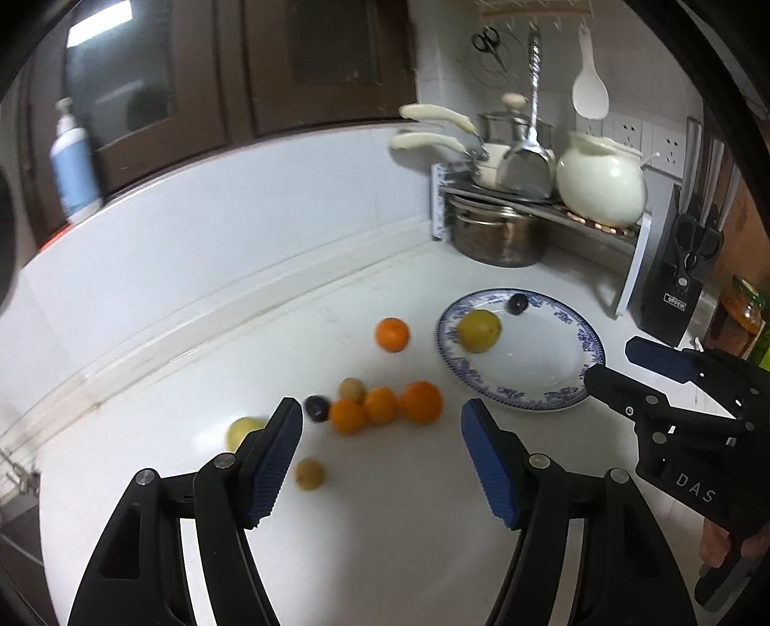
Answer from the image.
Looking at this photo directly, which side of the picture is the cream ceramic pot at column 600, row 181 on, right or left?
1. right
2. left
1

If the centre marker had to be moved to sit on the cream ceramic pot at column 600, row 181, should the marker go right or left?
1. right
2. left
1

